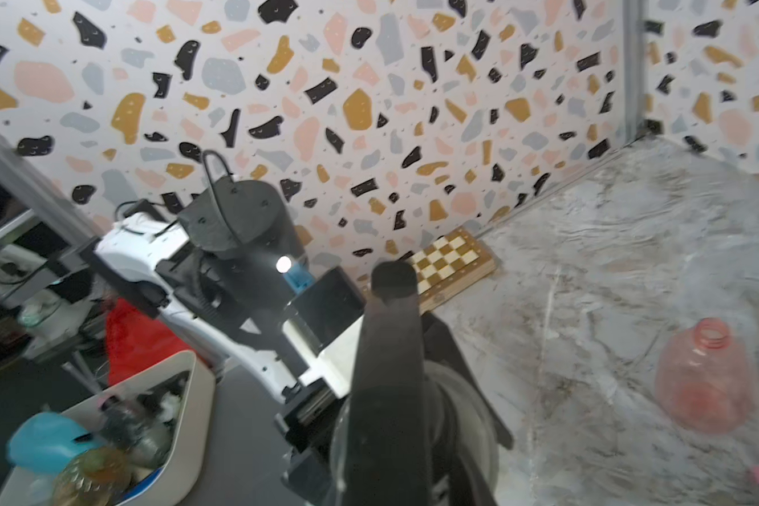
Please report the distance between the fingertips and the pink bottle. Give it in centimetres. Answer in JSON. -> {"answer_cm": 43.5}
